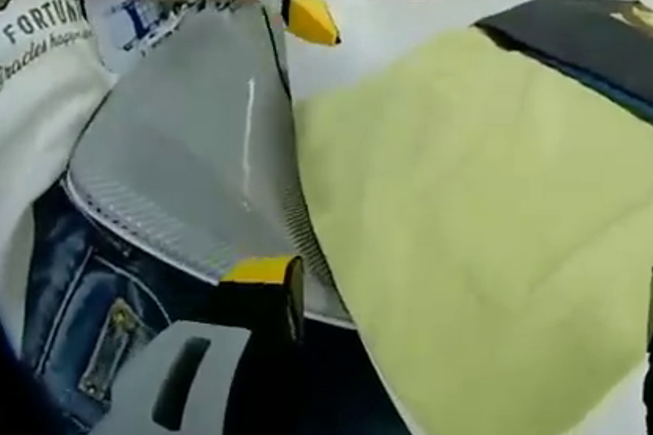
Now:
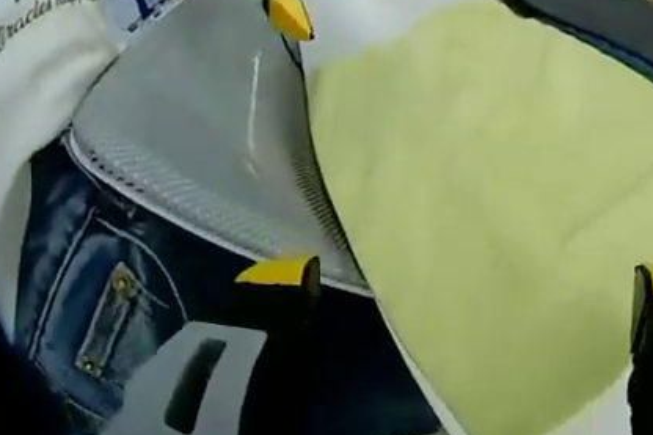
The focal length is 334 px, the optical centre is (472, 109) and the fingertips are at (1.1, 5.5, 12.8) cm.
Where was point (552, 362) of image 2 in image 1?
[531, 393]
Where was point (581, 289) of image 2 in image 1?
[561, 323]
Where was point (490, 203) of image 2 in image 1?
[470, 238]
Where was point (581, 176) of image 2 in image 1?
[560, 211]
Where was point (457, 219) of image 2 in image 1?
[437, 255]
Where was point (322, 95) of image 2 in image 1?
[309, 129]
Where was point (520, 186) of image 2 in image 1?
[500, 221]
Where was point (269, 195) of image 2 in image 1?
[259, 235]
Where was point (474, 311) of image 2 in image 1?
[454, 345]
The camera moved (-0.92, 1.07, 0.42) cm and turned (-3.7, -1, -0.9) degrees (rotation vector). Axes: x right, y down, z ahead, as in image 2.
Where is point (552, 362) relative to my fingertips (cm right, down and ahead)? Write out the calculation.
Same point in image 1: (531, 393)
Lens distortion: too large to triangulate
Depth by eye ~ 10.9 cm
Right of the camera ~ 3.4 cm
Down from the camera ~ 10.8 cm
From the fingertips = (right, down, depth) - fingertips = (3.4, 10.8, 10.9) - (1.1, 5.5, 12.8) = (2.3, 5.3, -1.9) cm
If I closed now, would that point be between the fingertips? no
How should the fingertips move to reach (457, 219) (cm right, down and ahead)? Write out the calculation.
Same point in image 1: (437, 255)
Lens distortion: too large to triangulate
Depth by eye ~ 17.6 cm
Right of the camera ~ -0.8 cm
Down from the camera ~ 6.0 cm
From the fingertips = (right, down, depth) - fingertips = (-0.8, 6.0, 17.6) - (1.1, 5.5, 12.8) = (-1.9, 0.5, 4.8) cm
If I closed now, would that point be between the fingertips? no
